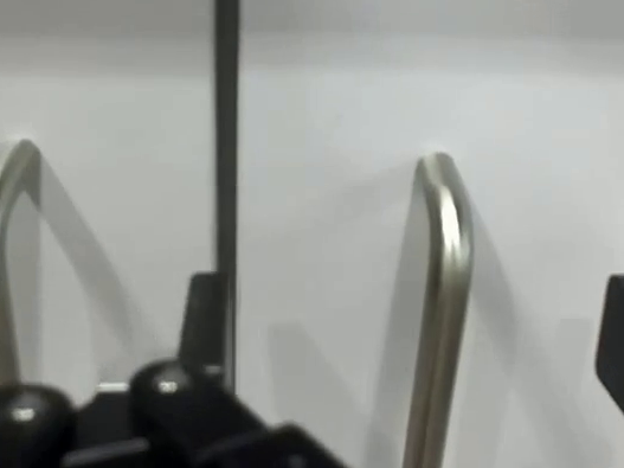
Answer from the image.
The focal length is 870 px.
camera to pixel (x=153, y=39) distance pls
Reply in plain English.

16.5 centimeters from the camera.

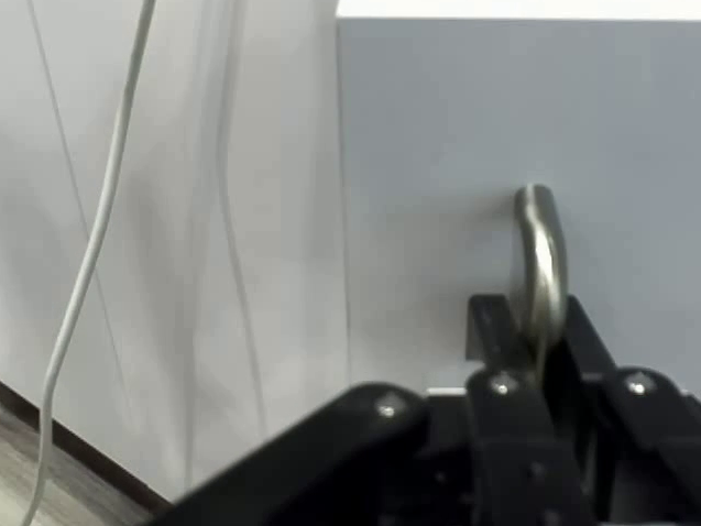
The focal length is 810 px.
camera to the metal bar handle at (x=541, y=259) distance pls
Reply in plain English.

14.5 centimeters from the camera.

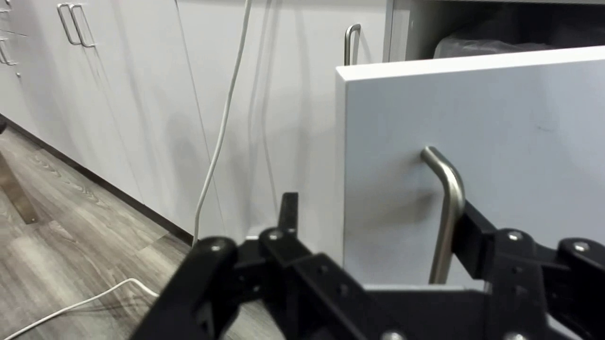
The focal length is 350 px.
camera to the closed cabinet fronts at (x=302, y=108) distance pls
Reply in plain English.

58.6 centimeters from the camera.

